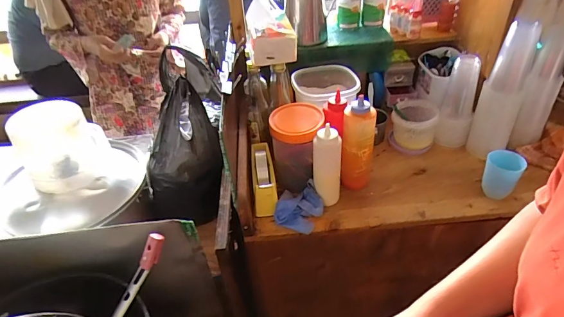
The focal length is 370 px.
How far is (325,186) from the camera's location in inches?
32.89

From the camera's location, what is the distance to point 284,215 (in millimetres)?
832

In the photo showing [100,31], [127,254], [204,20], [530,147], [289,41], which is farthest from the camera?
[204,20]

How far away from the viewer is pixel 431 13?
43.54 inches

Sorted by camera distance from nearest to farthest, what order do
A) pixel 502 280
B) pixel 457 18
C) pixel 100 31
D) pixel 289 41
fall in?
pixel 502 280, pixel 289 41, pixel 457 18, pixel 100 31

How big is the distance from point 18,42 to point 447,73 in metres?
2.28

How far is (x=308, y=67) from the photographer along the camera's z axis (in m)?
1.03

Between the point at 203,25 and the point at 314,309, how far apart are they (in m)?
2.03

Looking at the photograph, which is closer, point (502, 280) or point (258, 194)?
point (502, 280)

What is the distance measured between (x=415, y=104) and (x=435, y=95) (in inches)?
2.18

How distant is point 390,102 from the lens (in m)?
1.09

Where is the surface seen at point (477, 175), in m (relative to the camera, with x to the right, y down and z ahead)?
(0.490, 0.043, 0.932)

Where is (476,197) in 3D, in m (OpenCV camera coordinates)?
(0.455, 0.091, 0.873)

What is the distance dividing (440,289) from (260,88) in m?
0.65

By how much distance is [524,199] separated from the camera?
85.6 centimetres

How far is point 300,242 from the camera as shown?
83.6 centimetres

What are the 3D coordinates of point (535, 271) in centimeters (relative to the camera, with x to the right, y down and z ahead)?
(19.7, 8.8, 29.0)

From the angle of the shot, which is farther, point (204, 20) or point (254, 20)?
point (204, 20)

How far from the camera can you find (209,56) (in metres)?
2.21

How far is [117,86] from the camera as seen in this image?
1340mm

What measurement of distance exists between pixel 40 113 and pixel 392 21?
0.95 metres

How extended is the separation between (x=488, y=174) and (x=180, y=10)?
1220 mm

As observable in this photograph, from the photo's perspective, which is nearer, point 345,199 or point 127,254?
point 127,254
